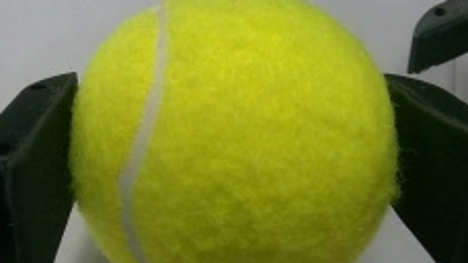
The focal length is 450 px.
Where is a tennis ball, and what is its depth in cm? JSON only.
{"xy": [232, 148], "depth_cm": 7.2}
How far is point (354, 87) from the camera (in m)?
0.079
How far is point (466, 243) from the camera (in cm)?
7.9
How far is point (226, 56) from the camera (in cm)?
7.5
